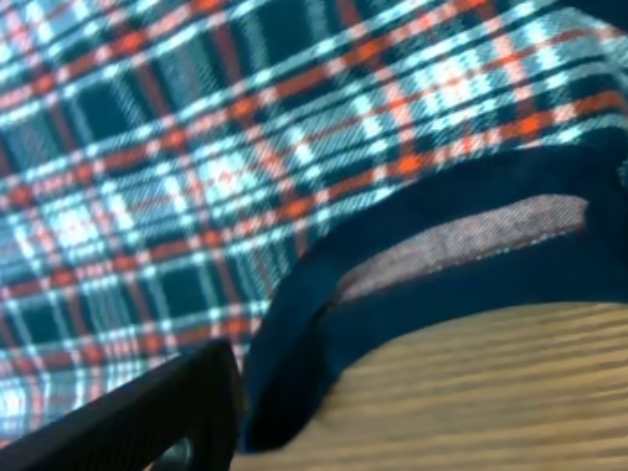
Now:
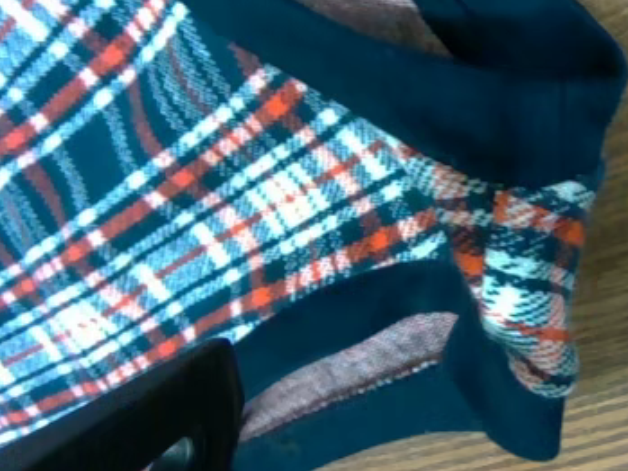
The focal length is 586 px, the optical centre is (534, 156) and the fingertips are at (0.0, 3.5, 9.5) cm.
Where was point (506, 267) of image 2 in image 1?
out of view
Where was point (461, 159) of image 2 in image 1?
out of view
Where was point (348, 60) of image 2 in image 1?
out of view
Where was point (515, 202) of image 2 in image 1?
out of view
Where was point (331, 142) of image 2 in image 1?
[515, 33]
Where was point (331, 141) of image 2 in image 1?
[516, 31]
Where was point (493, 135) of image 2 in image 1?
out of view
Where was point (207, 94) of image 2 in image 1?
out of view
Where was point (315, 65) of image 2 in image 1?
out of view
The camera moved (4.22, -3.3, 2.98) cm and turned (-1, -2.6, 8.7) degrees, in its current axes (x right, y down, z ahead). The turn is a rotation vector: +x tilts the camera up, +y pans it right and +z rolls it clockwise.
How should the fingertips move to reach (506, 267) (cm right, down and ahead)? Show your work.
Same point in image 1: out of view, so can't triangulate
Depth by eye ≈ 10.0 cm
Right of the camera = (x − centre x) × depth ÷ focal length = (506 − 534) × 10.0 ÷ 586 = -0.5 cm
Down from the camera = (y − centre y) × depth ÷ focal length = (267 − 156) × 10.0 ÷ 586 = 1.9 cm
From the fingertips = (right, down, depth) − fingertips = (-0.5, 1.9, 10.0) − (0.0, 3.5, 9.5) = (-0.5, -1.6, 0.5) cm
Between the fingers? maybe
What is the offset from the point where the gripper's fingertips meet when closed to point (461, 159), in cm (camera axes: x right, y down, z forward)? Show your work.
Same point in image 1: out of view, so can't triangulate
Depth by eye ≈ 9.9 cm
Right of the camera = (x − centre x) × depth ÷ focal length = (461 − 534) × 9.9 ÷ 586 = -1.2 cm
Down from the camera = (y − centre y) × depth ÷ focal length = (159 − 156) × 9.9 ÷ 586 = 0.1 cm
From the fingertips = (right, down, depth) − fingertips = (-1.2, 0.1, 9.9) − (0.0, 3.5, 9.5) = (-1.2, -3.4, 0.4) cm
Between the fingers? no
